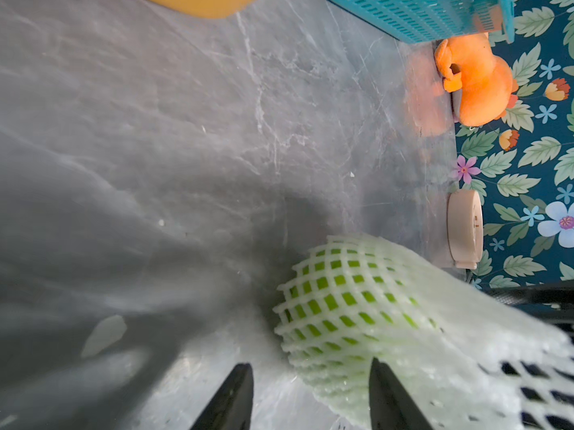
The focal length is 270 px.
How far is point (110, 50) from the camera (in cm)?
9.1
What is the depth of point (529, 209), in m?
0.583
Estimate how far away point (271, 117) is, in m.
0.149
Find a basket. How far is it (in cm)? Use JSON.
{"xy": [423, 11], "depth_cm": 21.9}
